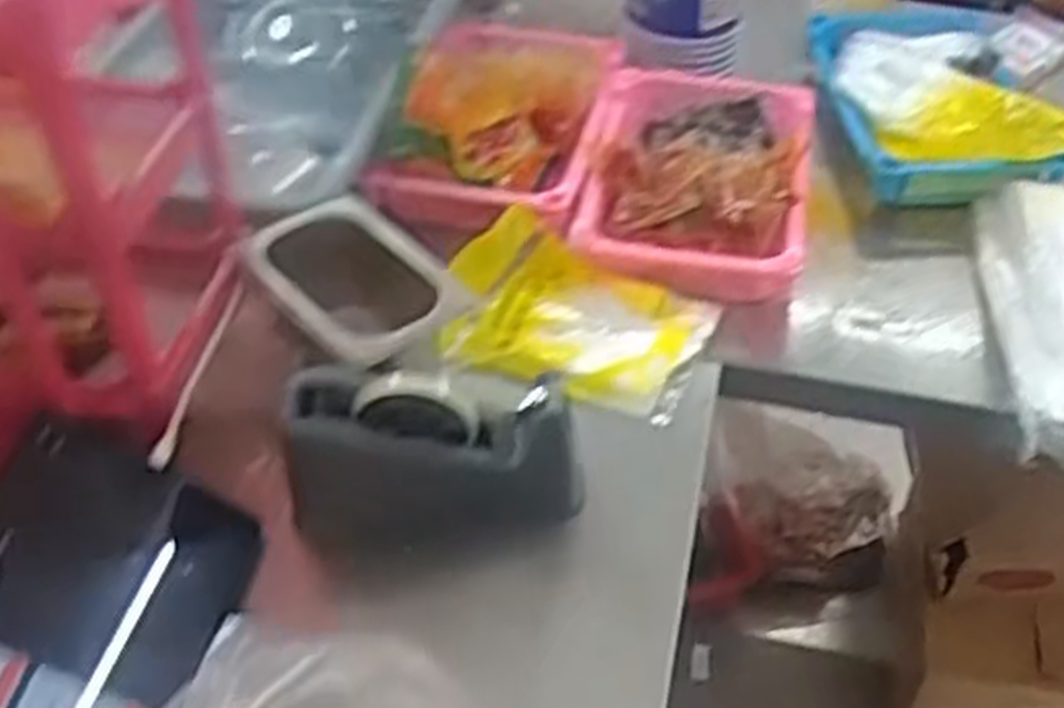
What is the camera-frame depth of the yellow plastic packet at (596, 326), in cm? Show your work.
Edges: (449, 261), (680, 385)
True size across the view ≈ 20.8 cm
Size in pixels = √((680 − 449)² + (385 − 261)²) = 262 px
Focal length ≈ 1190 px
Distance = focal length × true size ÷ size in pixels = 1190 × 20.8 ÷ 262 = 94.5 cm
